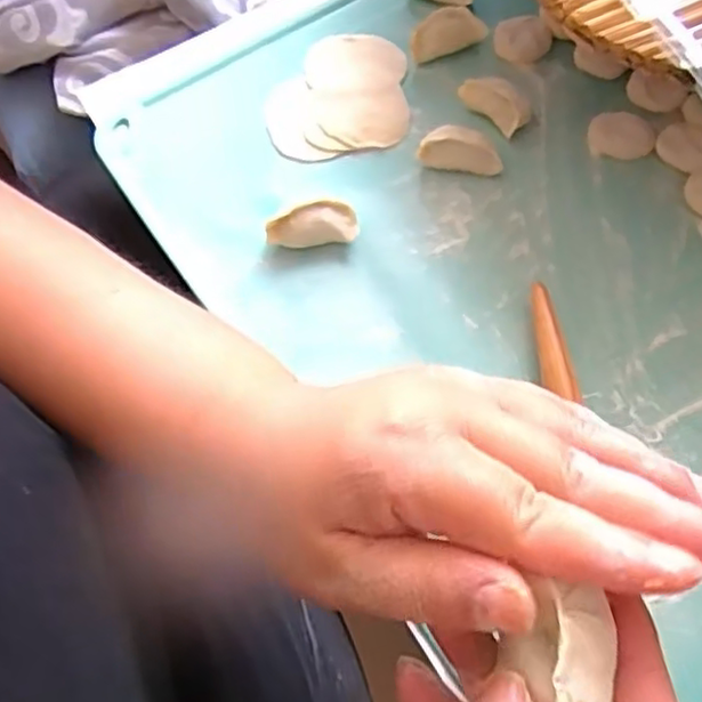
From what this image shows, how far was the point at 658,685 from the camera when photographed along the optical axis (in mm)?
182

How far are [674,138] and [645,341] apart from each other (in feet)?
0.47

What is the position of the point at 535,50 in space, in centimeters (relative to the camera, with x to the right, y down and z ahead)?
(12.9, -21.0, 50.1)

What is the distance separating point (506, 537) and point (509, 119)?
355mm

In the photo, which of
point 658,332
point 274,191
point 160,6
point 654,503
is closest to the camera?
point 654,503

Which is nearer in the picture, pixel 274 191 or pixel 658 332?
pixel 658 332

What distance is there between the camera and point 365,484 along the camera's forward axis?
18.4 cm

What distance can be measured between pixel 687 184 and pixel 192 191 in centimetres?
31.5

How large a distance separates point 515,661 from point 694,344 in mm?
292

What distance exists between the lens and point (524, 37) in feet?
1.65

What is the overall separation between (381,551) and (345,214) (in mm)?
285

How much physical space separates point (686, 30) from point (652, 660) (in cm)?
30.5

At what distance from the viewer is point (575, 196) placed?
45.5 centimetres

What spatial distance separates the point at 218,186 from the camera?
0.48 meters

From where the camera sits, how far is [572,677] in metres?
0.17

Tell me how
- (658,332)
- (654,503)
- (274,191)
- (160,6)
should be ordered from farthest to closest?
(160,6)
(274,191)
(658,332)
(654,503)

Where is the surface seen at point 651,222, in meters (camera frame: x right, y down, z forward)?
(0.187, -0.080, 0.448)

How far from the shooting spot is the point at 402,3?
0.54 meters

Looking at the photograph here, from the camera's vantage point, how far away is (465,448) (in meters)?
0.19

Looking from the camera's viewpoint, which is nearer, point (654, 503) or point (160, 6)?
point (654, 503)

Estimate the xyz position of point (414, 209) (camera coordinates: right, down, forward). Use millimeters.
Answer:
(41, -90, 465)

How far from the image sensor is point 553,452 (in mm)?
191
